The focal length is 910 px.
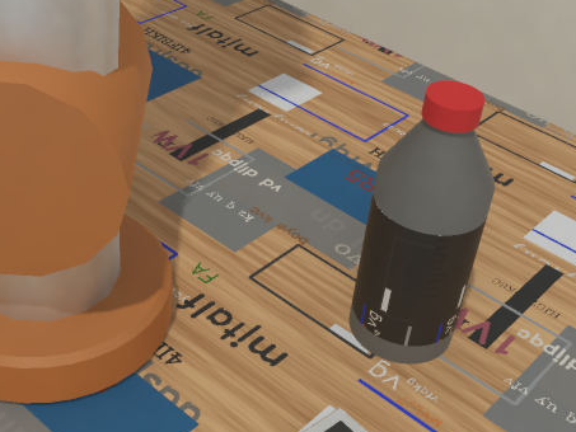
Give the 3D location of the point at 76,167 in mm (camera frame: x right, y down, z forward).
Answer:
(-94, -22, 405)

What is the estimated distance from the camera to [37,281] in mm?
470

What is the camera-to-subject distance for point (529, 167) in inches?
28.33

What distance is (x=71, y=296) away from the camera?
0.485m

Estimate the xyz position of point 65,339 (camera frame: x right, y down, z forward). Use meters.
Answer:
(-0.117, 0.065, 0.478)

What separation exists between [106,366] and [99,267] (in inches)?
2.09

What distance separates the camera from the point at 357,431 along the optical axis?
1.562 feet

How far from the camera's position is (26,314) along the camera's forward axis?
484mm

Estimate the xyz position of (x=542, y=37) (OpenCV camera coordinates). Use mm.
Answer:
(309, -217, 1114)

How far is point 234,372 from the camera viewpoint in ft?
1.701

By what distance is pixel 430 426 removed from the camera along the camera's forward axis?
50.2cm

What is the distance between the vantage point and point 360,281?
531 millimetres

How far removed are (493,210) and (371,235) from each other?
0.636 feet

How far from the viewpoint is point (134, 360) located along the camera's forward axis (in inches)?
19.69
